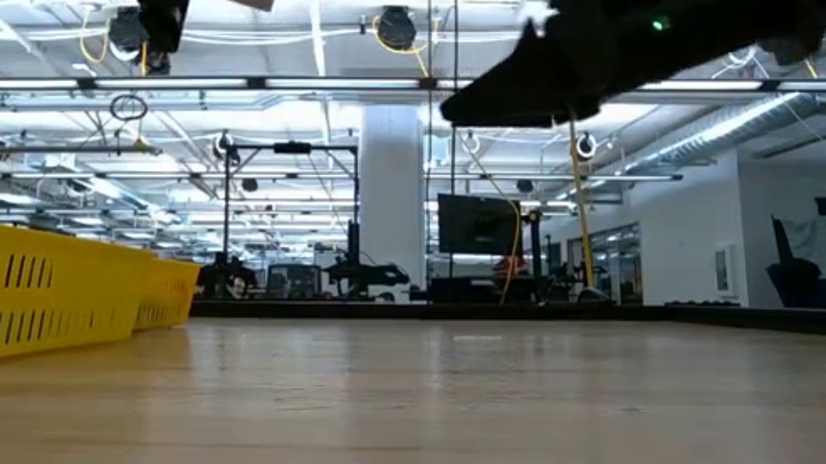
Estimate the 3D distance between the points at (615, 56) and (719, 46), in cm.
5.9
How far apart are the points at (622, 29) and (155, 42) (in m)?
0.318
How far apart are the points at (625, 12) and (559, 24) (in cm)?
8.1
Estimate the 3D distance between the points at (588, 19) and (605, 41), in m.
0.014
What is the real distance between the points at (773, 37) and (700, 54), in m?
0.046
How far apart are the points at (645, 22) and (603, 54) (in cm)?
7.6
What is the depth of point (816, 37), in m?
0.304
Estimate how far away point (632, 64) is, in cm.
33.3
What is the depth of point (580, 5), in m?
0.274
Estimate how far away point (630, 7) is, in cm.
32.5
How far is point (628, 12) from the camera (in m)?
0.325
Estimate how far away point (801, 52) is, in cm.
30.9
